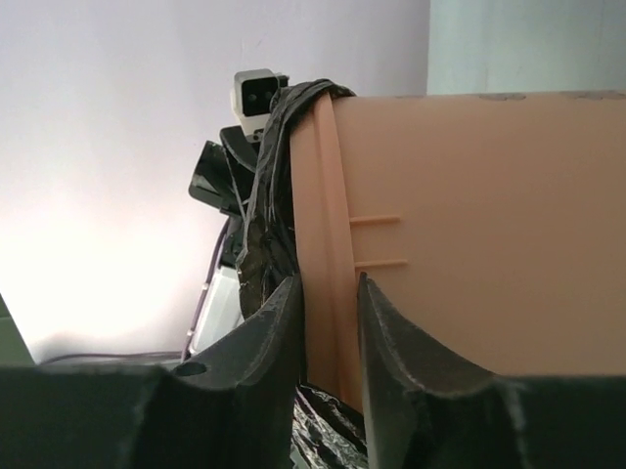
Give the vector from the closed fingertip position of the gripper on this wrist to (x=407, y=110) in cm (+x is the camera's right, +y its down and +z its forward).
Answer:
(3.8, -7.5, 4.5)

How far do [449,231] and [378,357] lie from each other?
89 millimetres

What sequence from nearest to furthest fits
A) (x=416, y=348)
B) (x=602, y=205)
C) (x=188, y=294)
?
1. (x=416, y=348)
2. (x=602, y=205)
3. (x=188, y=294)

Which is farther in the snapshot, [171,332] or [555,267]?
[171,332]

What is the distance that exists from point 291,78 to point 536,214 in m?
0.708

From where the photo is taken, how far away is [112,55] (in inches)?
29.84

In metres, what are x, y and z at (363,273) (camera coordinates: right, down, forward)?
(0.017, 0.013, 0.142)

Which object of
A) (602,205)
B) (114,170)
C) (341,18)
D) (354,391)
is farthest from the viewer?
(114,170)

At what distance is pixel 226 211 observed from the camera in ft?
1.747

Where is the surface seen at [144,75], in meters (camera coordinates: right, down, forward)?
(-0.305, -0.288, 0.777)

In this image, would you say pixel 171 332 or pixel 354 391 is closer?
pixel 354 391

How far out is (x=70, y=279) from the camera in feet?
3.140

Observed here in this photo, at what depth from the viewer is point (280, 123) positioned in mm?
193

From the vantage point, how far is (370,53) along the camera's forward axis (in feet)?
2.558

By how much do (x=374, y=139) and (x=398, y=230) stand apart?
48 mm

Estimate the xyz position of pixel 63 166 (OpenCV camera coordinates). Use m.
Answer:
(-0.486, -0.133, 0.842)

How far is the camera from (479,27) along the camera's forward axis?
1.724ft

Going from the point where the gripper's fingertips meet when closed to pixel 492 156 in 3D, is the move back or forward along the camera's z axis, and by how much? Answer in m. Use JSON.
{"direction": "forward", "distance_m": 0.024}

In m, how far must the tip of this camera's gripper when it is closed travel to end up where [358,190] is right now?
0.039

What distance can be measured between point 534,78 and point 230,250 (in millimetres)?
399

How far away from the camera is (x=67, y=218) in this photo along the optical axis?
0.890 metres

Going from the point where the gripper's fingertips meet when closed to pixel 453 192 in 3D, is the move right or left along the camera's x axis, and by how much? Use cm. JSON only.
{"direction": "right", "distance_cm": 4.9}

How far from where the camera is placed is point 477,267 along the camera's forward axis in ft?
0.481

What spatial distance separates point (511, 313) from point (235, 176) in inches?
13.09

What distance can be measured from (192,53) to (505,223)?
2.450 ft

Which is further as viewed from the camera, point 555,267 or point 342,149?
point 342,149

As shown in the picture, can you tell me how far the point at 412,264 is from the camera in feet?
0.482
